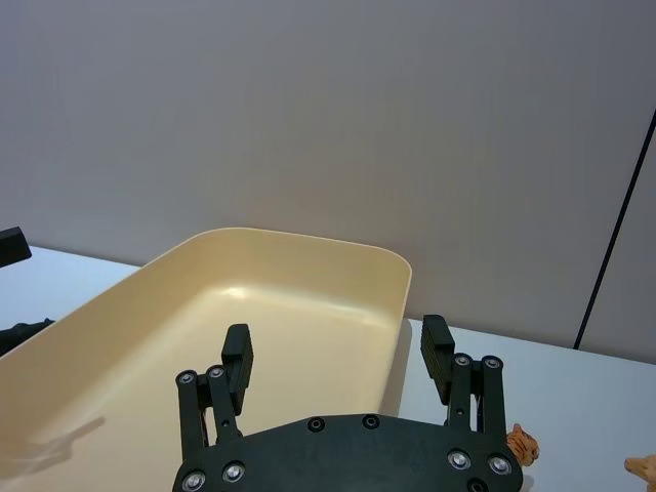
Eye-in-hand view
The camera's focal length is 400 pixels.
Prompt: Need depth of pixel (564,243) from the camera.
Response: approximately 392 millimetres

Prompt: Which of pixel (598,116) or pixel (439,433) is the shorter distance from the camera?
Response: pixel (439,433)

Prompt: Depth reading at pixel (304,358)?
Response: approximately 399 millimetres

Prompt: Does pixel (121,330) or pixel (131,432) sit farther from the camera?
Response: pixel (121,330)

